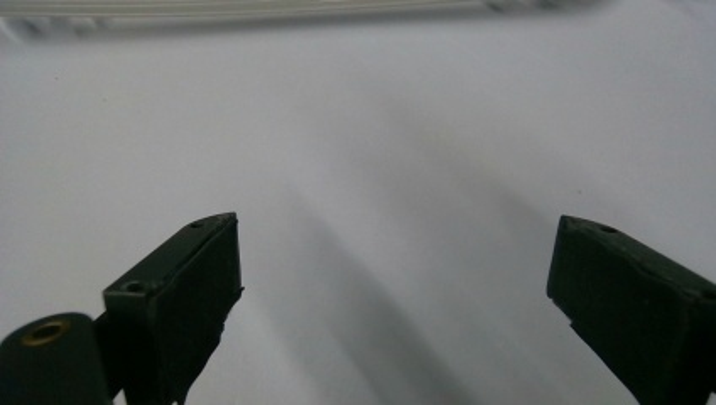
From this vantage point, how far off is the surface at (245, 49)? -> 191 mm
From this vantage point, how far off is the surface at (417, 103)? -> 170 mm
From this vantage point, how far off is the surface at (115, 21)? -> 203 mm
From this vantage point, how far off is the surface at (600, 86)? -> 168 mm
From this vantage point, how far off is the surface at (493, 113)? -> 166 mm
From this vantage point, how far off is the surface at (380, 184)? -> 155 mm
how far the surface at (245, 49) from the surface at (115, 21) -> 81 mm
